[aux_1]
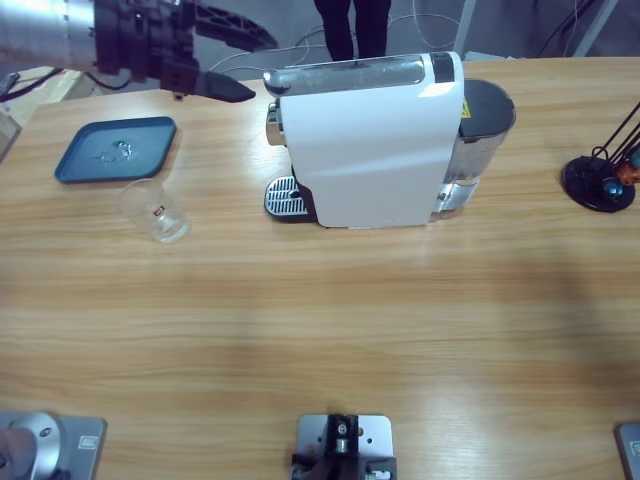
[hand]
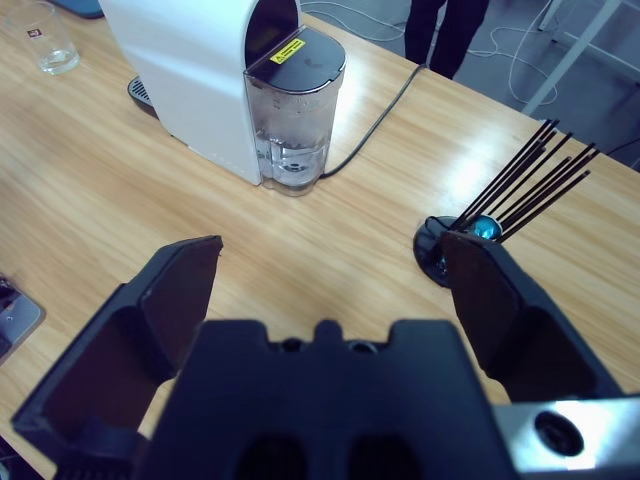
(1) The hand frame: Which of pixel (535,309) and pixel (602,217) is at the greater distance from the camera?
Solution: Pixel (602,217) is further.
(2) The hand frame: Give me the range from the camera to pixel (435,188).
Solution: 455 mm, roughly.
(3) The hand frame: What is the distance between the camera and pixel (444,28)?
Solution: The depth is 1310 mm.
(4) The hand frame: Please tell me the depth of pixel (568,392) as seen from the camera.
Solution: The depth is 62 mm.
